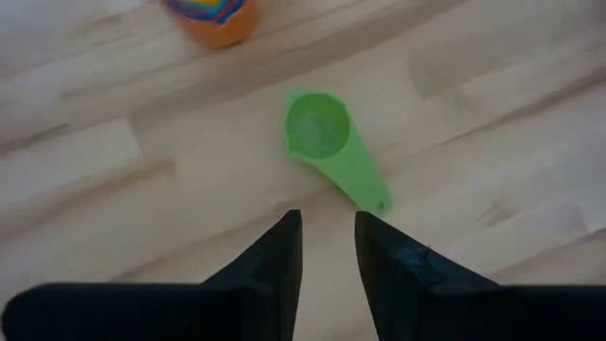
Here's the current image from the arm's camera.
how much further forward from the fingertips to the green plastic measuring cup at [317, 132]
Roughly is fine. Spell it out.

seventeen centimetres

